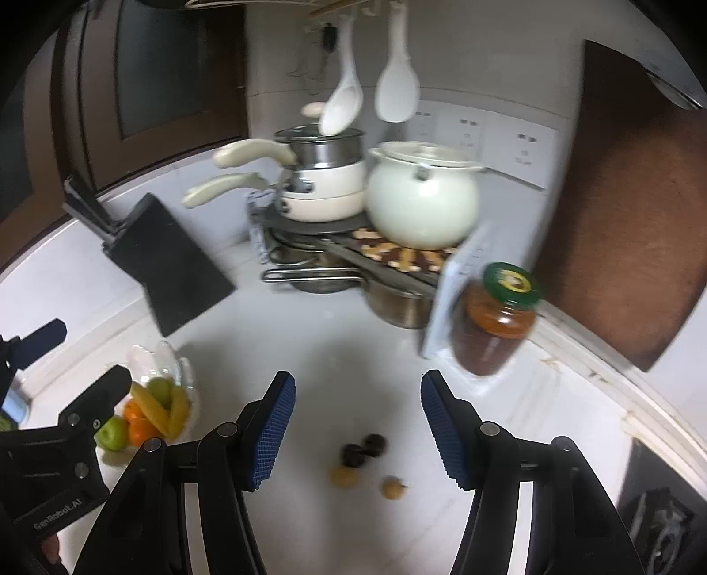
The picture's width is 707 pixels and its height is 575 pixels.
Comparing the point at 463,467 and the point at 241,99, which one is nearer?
the point at 463,467

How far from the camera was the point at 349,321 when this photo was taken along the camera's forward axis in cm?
43.8

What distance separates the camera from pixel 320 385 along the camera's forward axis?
349 millimetres

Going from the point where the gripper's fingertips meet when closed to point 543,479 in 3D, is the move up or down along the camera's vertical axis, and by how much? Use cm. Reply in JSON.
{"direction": "down", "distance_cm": 1.6}

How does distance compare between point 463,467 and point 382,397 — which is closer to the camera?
point 463,467

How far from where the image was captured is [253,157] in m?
0.263

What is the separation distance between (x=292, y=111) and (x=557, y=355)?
674 millimetres

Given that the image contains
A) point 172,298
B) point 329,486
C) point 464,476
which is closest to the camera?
point 464,476

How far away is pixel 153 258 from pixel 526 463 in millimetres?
456

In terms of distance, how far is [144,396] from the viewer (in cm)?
23.7

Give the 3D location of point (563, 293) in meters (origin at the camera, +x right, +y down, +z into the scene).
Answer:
(0.295, -0.014, 0.309)

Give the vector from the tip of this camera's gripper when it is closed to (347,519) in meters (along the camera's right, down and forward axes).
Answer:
(-0.011, 0.188, 0.089)

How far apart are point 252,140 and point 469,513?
0.476 metres

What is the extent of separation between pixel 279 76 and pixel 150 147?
284 mm

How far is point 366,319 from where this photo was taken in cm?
44.2

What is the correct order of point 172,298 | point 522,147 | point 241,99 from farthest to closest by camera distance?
point 241,99 → point 172,298 → point 522,147

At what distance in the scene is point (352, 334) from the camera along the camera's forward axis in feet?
1.369

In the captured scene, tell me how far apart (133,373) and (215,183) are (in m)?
0.300

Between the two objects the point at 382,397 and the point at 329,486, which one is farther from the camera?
the point at 382,397

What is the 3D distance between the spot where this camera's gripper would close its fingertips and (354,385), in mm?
231

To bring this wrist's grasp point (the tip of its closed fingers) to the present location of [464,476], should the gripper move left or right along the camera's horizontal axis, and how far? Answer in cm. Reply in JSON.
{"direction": "right", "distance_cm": 2.9}

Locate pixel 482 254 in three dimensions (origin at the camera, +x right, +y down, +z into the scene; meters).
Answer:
(0.175, -0.068, 0.350)

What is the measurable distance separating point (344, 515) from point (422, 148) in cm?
43.3

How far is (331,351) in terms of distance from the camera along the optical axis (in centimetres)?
39.2

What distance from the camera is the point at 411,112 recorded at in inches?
10.86

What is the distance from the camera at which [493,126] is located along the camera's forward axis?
292mm

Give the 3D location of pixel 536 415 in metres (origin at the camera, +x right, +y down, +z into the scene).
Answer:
(0.252, 0.158, 0.299)
